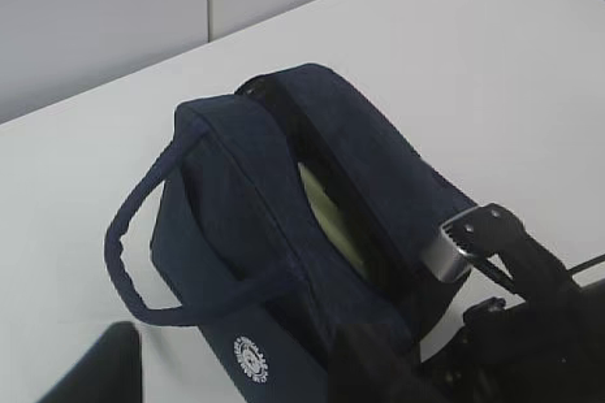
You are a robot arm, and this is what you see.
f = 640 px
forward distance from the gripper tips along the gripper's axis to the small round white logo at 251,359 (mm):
266
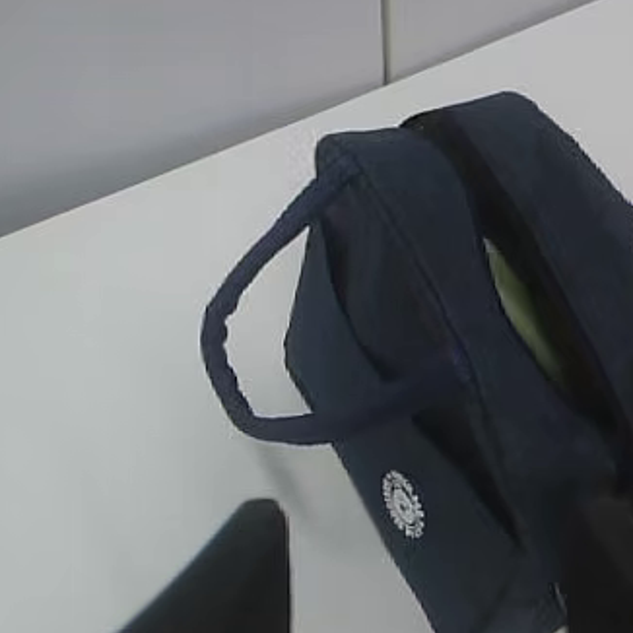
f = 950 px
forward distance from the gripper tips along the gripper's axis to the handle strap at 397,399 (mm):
251
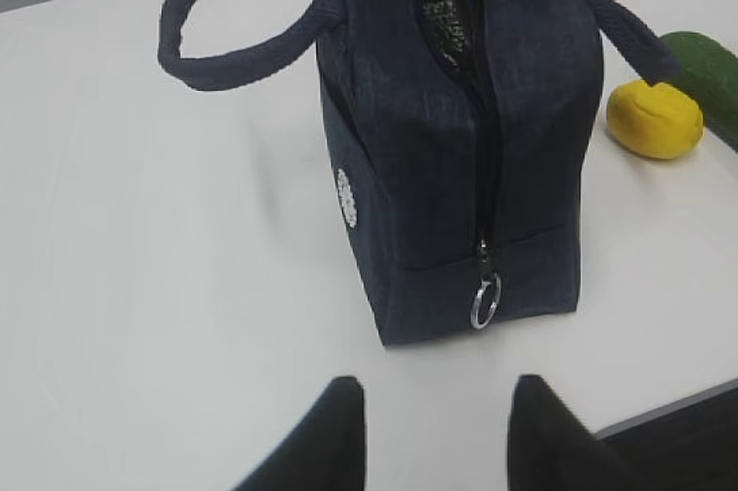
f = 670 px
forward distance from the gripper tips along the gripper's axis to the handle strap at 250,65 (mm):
170
